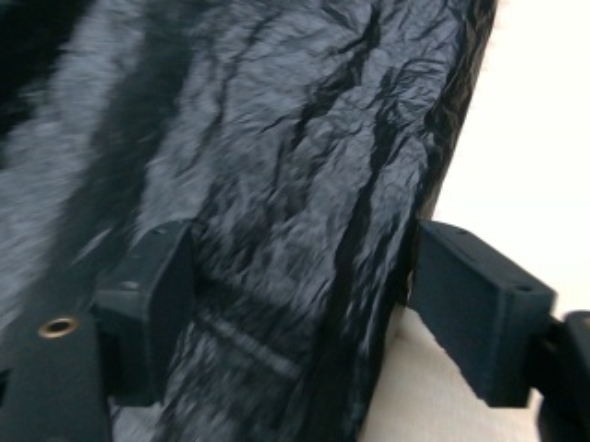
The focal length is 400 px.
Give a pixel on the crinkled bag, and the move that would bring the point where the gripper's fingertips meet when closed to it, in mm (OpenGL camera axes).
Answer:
[183, 139], offset (-41, 38, -27)

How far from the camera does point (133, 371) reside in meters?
0.07

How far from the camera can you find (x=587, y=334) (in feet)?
0.22

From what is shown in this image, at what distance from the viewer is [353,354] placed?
0.10 meters

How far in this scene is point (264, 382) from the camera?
96mm

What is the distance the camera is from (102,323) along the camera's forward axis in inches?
2.67

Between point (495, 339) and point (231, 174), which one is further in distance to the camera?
point (231, 174)

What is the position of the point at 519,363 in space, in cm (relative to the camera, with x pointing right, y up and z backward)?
(4.0, -2.6, -7.4)

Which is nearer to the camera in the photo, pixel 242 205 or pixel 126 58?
pixel 242 205

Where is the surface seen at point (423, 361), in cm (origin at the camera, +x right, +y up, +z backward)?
(3.2, -3.6, -10.3)

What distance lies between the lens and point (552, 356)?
6.9cm

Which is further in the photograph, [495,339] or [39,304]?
[39,304]

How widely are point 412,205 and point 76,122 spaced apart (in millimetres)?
121

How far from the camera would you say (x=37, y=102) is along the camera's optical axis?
0.14 meters

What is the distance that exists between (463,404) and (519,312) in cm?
5.9

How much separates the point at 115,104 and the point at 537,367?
0.15 metres

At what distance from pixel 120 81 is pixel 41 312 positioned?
0.09m

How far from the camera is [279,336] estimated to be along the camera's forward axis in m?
0.10
